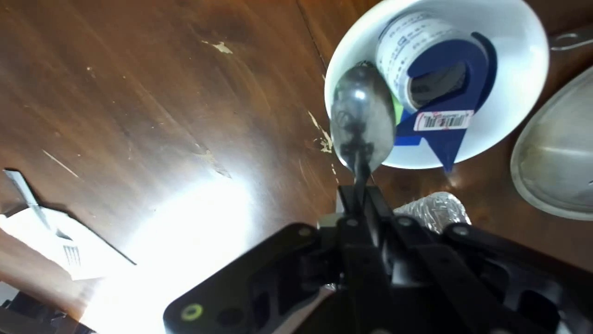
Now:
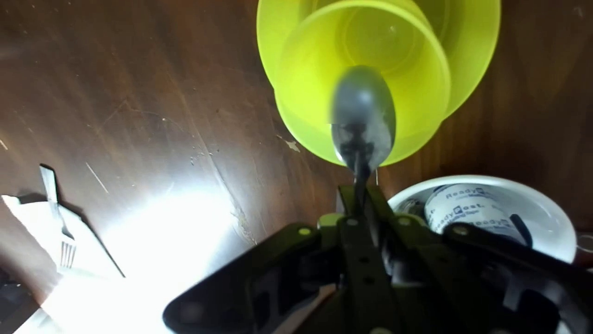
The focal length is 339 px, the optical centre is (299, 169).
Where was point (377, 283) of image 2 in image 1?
on the gripper
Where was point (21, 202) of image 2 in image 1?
[7, 216]
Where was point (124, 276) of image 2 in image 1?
[135, 264]
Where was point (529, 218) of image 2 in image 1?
[493, 32]
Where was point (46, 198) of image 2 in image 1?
[27, 204]
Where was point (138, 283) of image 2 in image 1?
[150, 266]
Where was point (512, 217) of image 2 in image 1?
[470, 32]
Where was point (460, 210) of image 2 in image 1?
[407, 38]
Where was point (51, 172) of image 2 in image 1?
[18, 174]
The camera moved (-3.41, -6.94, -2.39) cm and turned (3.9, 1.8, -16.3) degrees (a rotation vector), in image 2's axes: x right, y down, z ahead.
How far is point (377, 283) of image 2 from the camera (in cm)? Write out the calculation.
In image 1: it moves with the camera, so can't triangulate
Depth by eye ≈ 8.7 cm
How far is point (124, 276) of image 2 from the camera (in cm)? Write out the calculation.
In image 1: (135, 264)
Lens distortion: small
With the camera's turn undone = (135, 264) rotated by (-3.9, -1.8, 16.3) degrees = (95, 237)
Disparity in y = 237 - 276 = -39 px
Pixels from centre = 237 - 169 = 68 px
Depth = (focal length * move down - pixels from centre * move ahead) / disparity = (339 * (-6.94) - 68 * (-2.39)) / (-39) = (-2352.66 - (-162.52)) / (-39) = -2190.14 / (-39) = 56.2 cm
